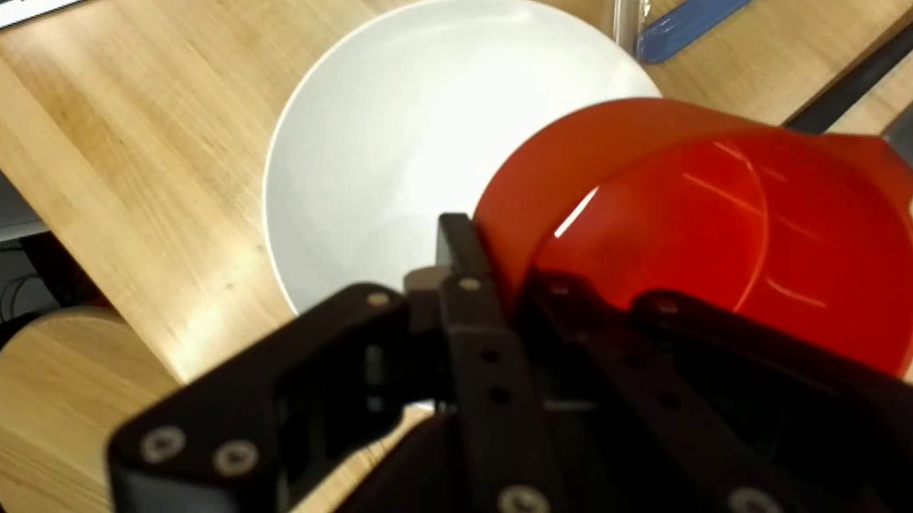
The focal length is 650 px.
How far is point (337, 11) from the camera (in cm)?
34.6
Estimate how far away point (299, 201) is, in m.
0.299
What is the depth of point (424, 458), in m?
0.086
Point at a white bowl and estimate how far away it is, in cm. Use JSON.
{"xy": [428, 94], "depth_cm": 30.9}
